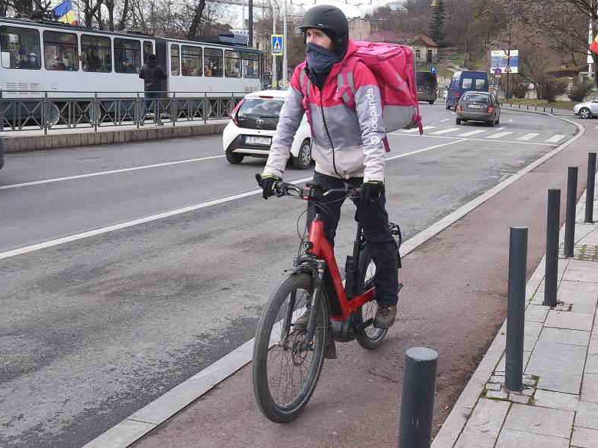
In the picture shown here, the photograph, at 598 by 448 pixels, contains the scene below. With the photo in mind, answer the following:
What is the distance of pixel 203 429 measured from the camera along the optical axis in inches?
142

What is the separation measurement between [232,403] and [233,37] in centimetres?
3092

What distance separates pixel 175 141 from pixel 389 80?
17.4 meters

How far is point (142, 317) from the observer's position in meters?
5.38

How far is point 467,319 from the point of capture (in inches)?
218

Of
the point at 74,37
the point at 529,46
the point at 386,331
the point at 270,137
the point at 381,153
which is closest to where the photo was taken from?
the point at 381,153

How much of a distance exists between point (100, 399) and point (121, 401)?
0.12 meters

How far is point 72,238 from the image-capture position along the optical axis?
7.87 m

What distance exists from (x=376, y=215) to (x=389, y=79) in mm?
763

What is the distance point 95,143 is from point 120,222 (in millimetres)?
10813

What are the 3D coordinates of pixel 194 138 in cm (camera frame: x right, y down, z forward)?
(-307, -252, 2222)

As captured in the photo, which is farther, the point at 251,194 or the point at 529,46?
the point at 529,46

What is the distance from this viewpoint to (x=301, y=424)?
3.75 meters

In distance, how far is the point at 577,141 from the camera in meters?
24.4

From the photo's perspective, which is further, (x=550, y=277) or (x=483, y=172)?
(x=483, y=172)

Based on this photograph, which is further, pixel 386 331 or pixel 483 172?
pixel 483 172

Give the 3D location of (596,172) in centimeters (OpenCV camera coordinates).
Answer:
(585, -100, 1504)

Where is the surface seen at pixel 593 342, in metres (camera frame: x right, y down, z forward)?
(1.81, 0.73, 4.73)

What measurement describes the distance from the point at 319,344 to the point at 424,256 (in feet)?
12.6

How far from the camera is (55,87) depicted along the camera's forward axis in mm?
23161

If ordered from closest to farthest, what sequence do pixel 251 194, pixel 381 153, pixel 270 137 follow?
pixel 381 153 → pixel 251 194 → pixel 270 137

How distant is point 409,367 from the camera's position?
1.93 metres

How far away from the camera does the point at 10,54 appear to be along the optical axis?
71.1ft
